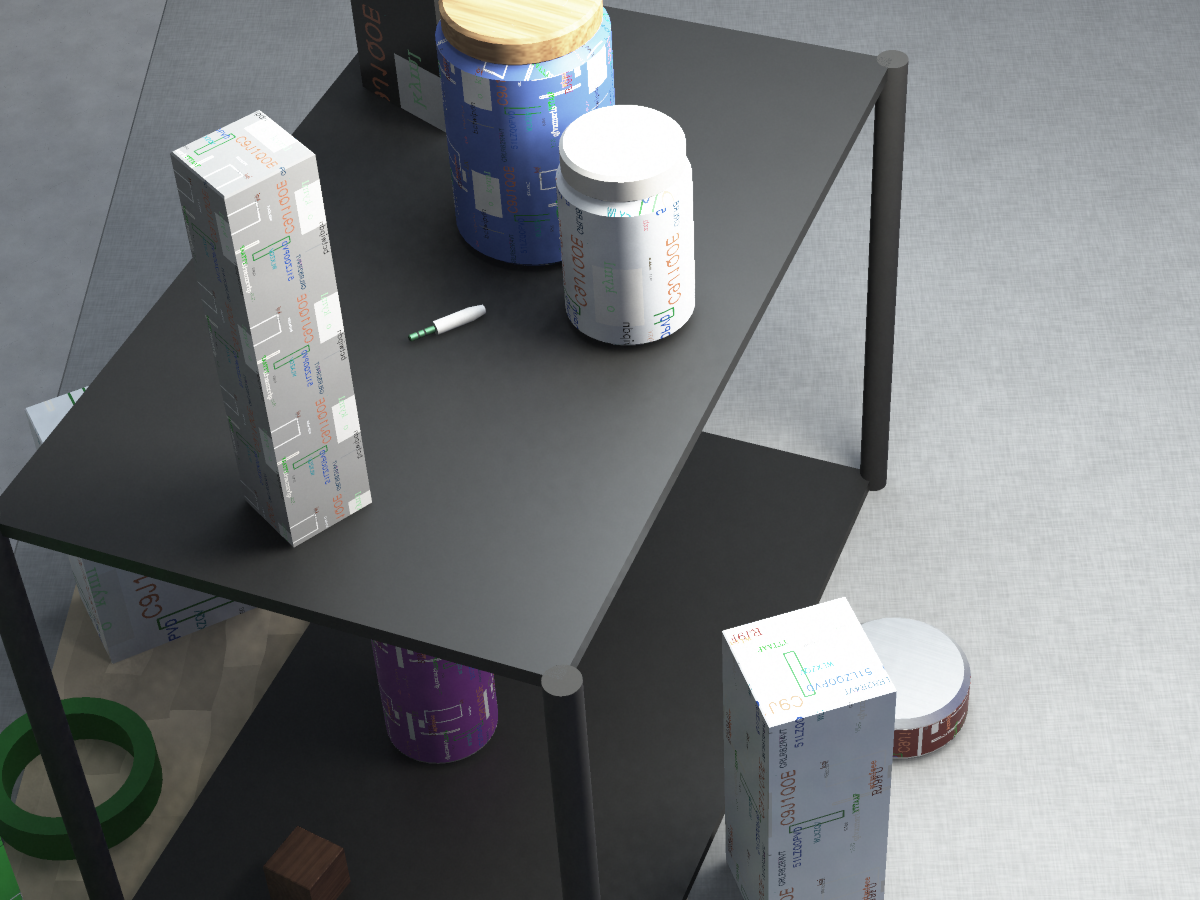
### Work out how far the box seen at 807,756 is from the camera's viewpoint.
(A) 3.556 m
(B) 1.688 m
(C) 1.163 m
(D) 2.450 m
C

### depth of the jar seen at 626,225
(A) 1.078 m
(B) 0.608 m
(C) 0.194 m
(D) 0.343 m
A

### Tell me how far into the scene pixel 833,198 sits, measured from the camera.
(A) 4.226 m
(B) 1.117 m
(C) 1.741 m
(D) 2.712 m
C

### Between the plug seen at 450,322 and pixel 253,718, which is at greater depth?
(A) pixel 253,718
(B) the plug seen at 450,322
A

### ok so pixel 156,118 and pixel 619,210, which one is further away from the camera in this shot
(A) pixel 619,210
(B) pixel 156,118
B

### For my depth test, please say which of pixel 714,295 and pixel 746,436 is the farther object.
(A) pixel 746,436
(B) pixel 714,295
A

